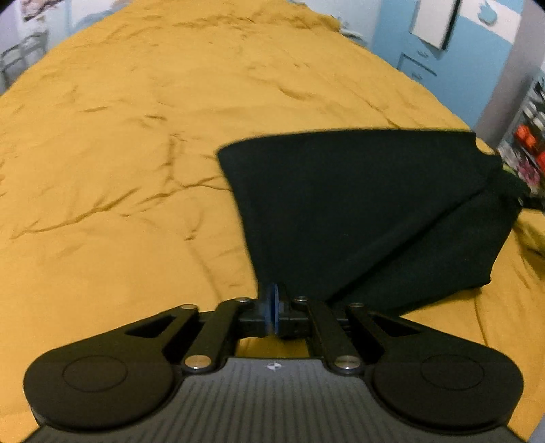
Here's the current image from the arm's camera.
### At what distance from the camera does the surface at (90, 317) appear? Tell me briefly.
Approximately 14.7 centimetres.

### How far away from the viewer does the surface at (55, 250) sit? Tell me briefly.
Around 18.3 centimetres.

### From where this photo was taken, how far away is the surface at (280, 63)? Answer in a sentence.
The surface at (280, 63) sits about 50.3 centimetres away.

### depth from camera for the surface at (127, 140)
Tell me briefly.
29.3 centimetres, roughly.

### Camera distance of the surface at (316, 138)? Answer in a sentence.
It's about 28.7 centimetres away.

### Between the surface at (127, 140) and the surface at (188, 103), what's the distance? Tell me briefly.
Approximately 12.2 centimetres.

